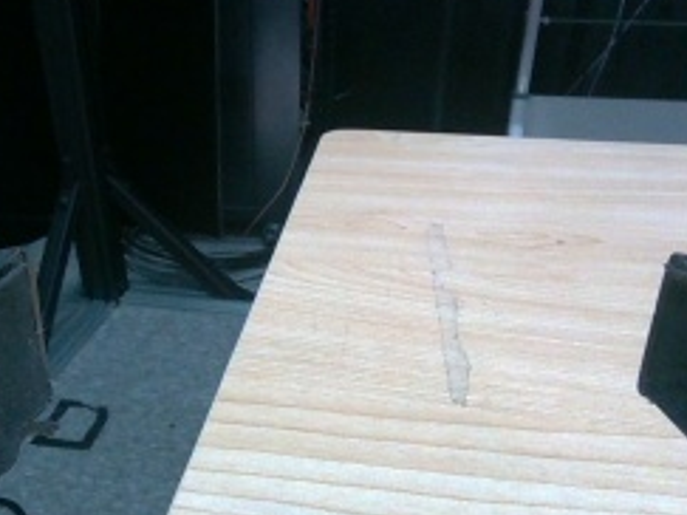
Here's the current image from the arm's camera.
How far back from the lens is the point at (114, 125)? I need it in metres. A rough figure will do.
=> 1.31 metres.
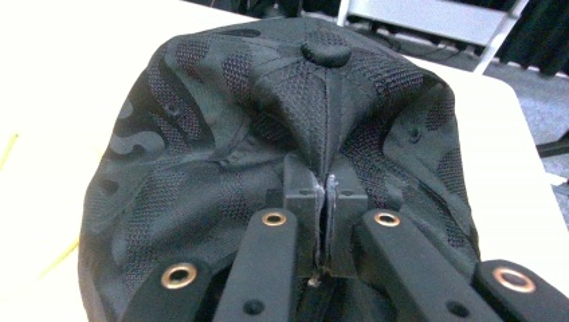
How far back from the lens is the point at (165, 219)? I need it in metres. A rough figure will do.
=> 0.09 metres.
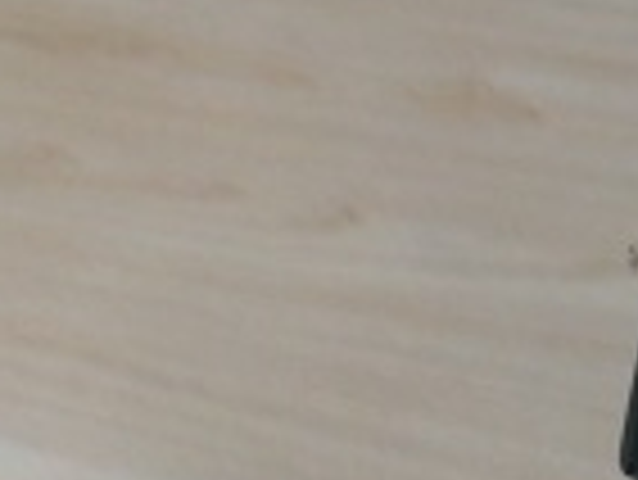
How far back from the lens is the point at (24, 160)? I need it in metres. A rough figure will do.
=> 0.26 metres.
